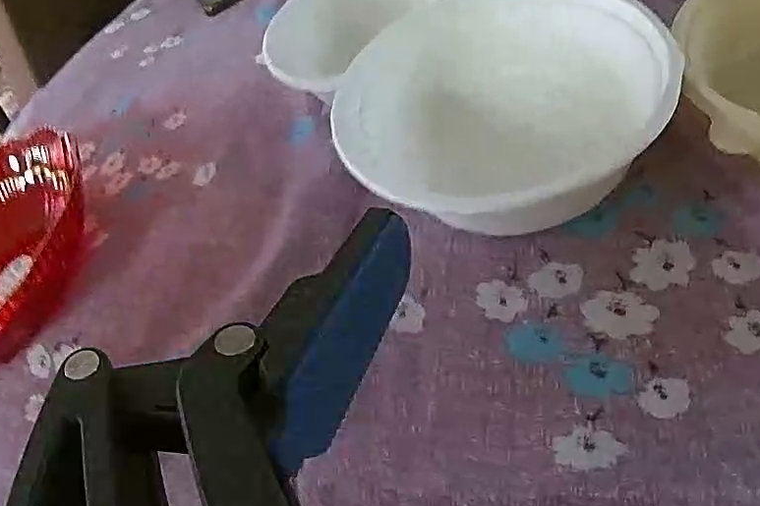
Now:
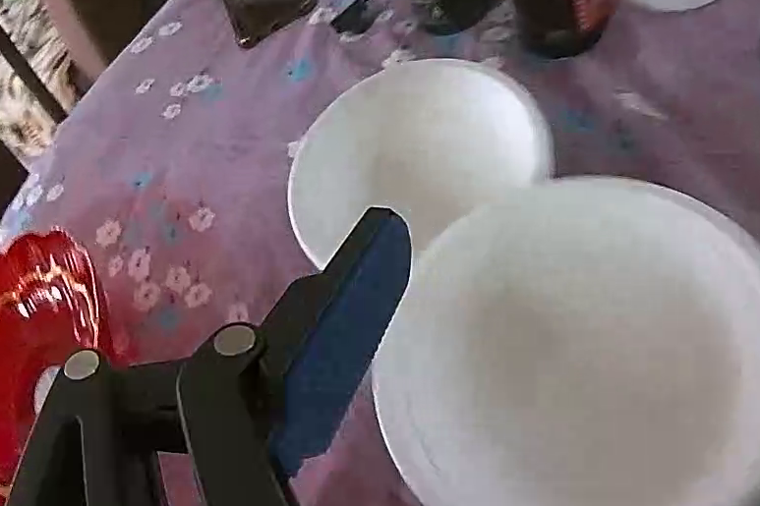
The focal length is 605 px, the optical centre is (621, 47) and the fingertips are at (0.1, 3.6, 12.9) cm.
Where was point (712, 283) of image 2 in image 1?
[603, 24]
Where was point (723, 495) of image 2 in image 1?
[622, 153]
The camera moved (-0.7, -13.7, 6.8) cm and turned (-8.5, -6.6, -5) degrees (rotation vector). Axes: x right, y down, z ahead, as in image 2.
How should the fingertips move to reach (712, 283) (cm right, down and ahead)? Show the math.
Same point in image 1: (603, 24)
Lens distortion: noticeable, but triangulation still works here
Corrected for the turn = (603, 24) rotated by (8.5, 6.6, 5) degrees = (679, -66)
Parallax in y = -66 - 283 = -349 px
Pixels from centre = -66 - 47 = -113 px
Depth = (focal length * move down - pixels from centre * move ahead) / parallax = (605 * (-13.7) - (-113) * 6.8) / (-349) = (-8288.5 - (-768.4)) / (-349) = -7520.1 / (-349) = 21.5 cm
Right of the camera ~ 3.4 cm
Down from the camera ~ 8.9 cm
From the fingertips = (right, down, depth) - fingertips = (3.4, 8.9, 21.5) - (0.1, 3.6, 12.9) = (3.3, 5.3, 8.6) cm
Is that point where the fingertips would close? no
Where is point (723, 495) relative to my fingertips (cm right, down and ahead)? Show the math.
Same point in image 1: (622, 153)
Lens distortion: too large to triangulate
Estimated depth ~ 14.7 cm
Right of the camera ~ 3.1 cm
Down from the camera ~ 13.8 cm
From the fingertips = (right, down, depth) - fingertips = (3.1, 13.8, 14.7) - (0.1, 3.6, 12.9) = (3.0, 10.2, 1.8) cm
Is that point where the fingertips would close? no
